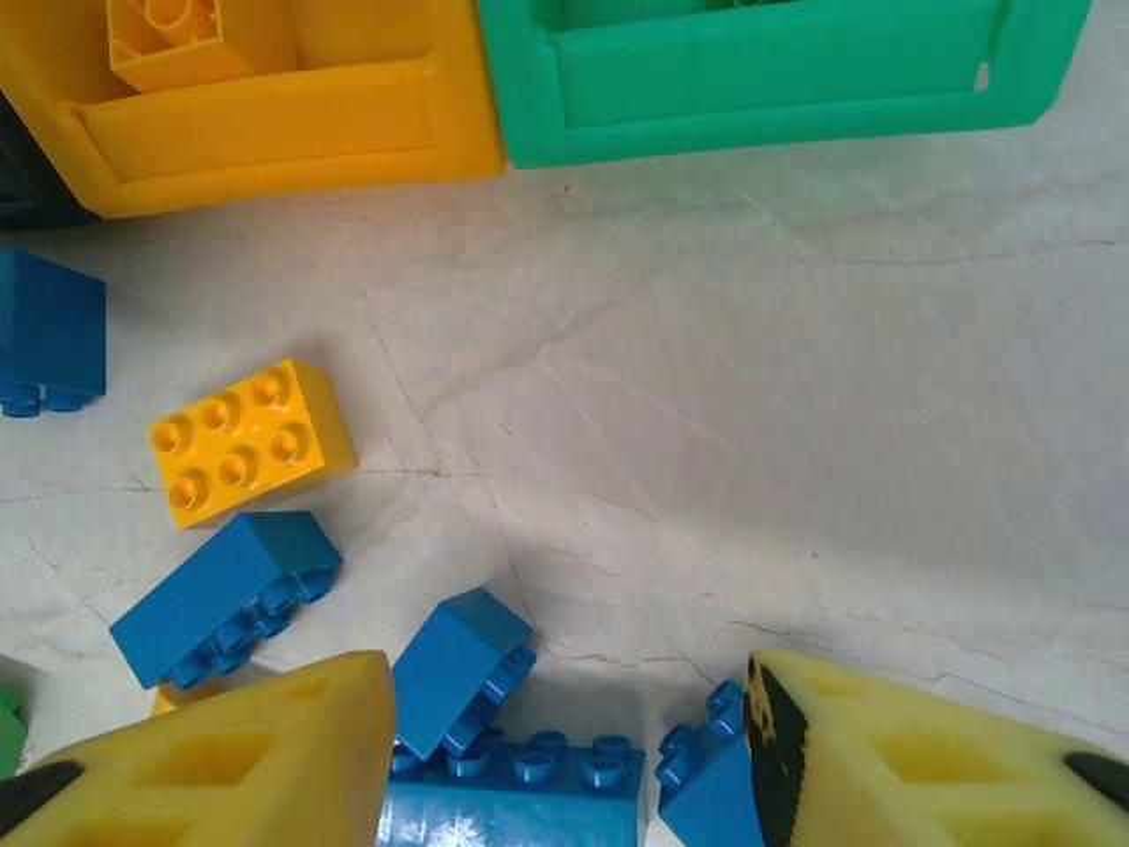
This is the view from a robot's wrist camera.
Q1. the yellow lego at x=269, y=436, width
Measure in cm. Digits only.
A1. 3.3

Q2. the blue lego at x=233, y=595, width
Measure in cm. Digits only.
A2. 2.7

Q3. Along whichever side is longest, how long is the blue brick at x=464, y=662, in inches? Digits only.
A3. 1.6

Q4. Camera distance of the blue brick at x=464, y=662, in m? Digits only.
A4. 0.157

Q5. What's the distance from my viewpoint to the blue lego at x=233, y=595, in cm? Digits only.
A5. 17.0

